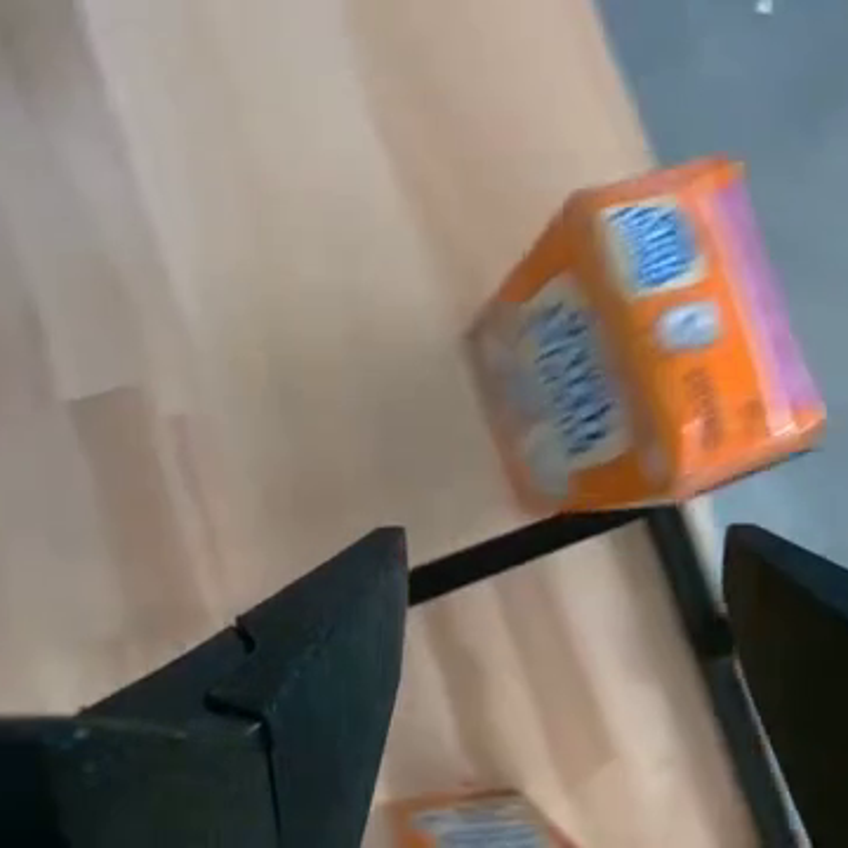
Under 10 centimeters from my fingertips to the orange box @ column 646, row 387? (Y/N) Y
